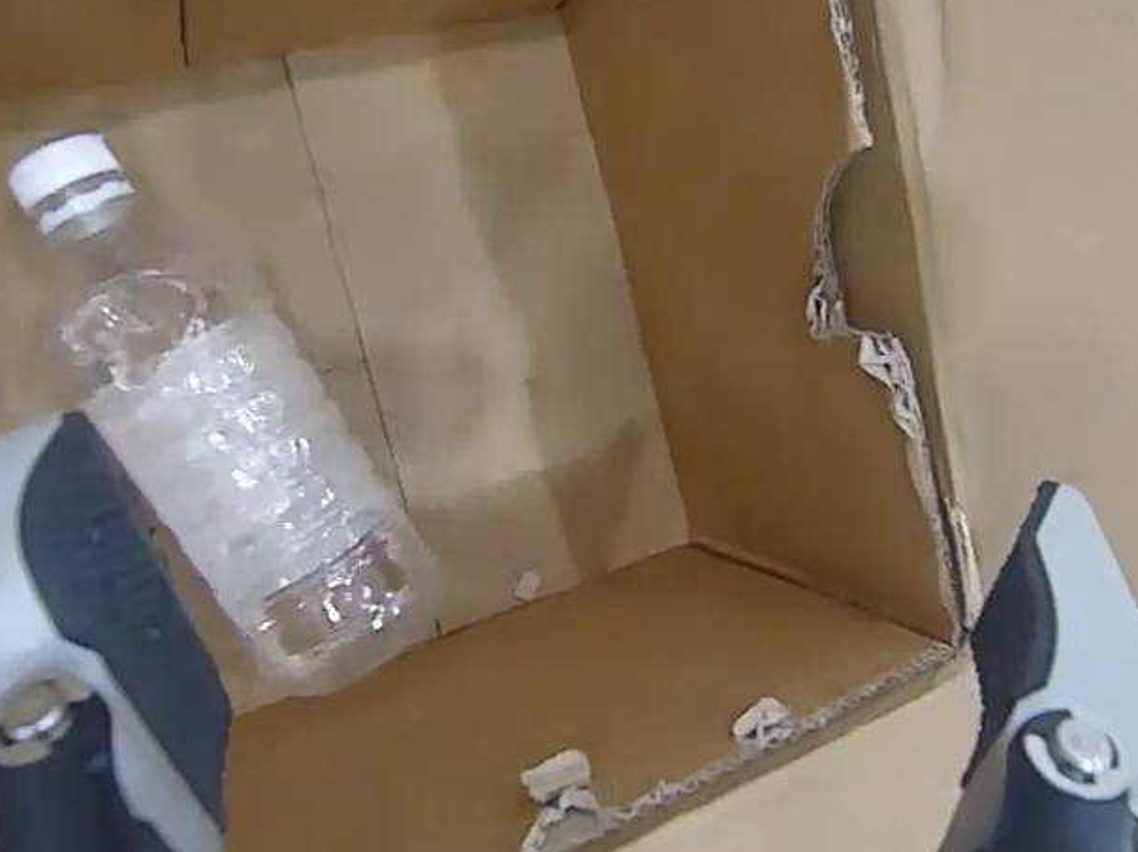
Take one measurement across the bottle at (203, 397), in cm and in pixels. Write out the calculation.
Real span: about 18.9 cm
Edge pixels: (47, 144), (371, 667)
Apparent span = sqrt((371 - 47)^2 + (667 - 144)^2) = 615 px
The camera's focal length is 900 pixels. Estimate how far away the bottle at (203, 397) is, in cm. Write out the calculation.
Depth = focal length * real span / apparent span = 900 * 18.9 / 615 = 27.7 cm
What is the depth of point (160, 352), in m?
0.275
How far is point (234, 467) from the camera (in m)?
0.281
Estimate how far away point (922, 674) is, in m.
0.248
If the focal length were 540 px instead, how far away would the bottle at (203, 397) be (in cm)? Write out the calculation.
Depth = focal length * real span / apparent span = 540 * 18.9 / 615 = 16.6 cm
